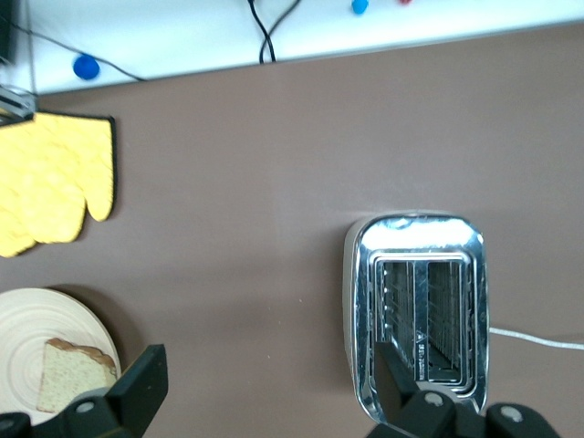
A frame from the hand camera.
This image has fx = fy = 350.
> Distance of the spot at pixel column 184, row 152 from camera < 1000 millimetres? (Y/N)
Y
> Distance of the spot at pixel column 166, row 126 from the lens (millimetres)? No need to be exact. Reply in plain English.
615 millimetres or so.
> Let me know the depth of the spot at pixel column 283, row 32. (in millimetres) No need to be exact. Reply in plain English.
Estimated at 604 millimetres.
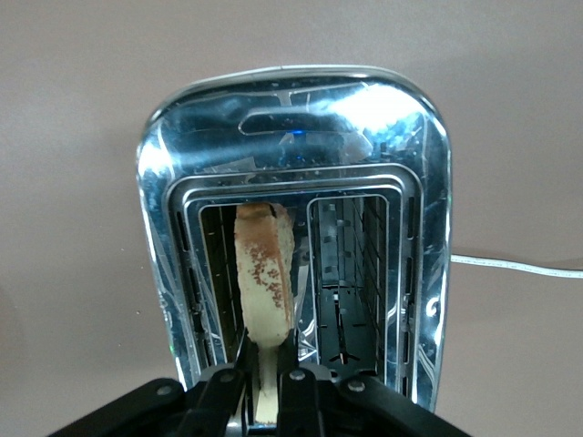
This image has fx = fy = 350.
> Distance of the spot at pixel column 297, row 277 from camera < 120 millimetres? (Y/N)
N
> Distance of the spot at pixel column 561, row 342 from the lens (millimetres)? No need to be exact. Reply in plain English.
393 millimetres or so.
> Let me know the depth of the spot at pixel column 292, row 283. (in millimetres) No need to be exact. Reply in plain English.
Estimated at 183 millimetres.
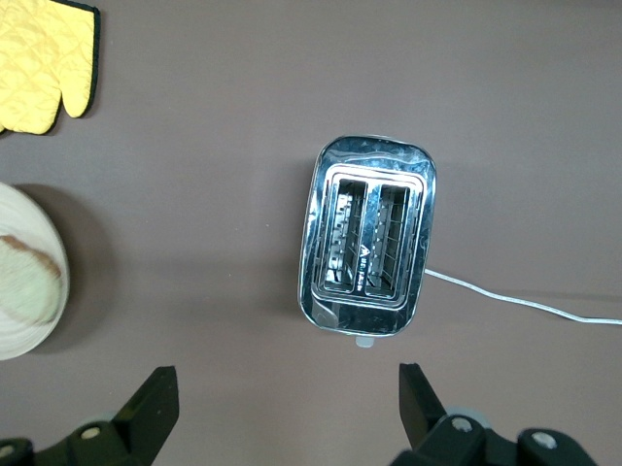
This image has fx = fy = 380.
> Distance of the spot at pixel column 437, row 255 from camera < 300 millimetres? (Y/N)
N
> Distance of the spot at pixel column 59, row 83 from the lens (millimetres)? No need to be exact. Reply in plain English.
621 millimetres or so.
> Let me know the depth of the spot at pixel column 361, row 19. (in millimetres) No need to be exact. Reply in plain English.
Estimated at 617 millimetres.
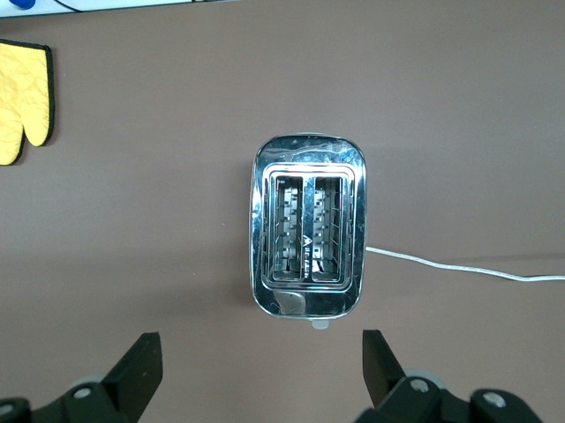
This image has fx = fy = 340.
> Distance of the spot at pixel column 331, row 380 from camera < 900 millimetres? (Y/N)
Y
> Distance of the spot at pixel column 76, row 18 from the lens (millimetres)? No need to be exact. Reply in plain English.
624 millimetres or so.
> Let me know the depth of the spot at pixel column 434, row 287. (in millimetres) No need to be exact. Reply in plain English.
Estimated at 631 millimetres.
